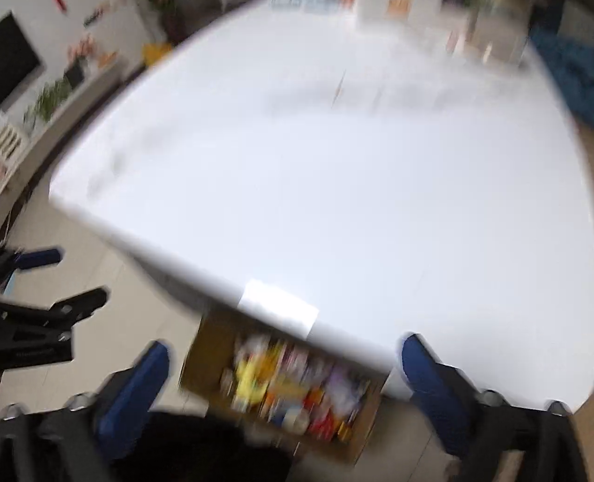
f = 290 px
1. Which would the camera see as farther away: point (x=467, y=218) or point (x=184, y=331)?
point (x=184, y=331)
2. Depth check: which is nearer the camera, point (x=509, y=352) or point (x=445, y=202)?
point (x=509, y=352)
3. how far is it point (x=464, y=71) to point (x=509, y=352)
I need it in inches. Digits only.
16.2
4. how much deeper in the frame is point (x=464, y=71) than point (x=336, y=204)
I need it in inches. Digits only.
3.8
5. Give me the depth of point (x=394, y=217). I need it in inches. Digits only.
9.0
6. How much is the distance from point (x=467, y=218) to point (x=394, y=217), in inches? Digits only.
2.7
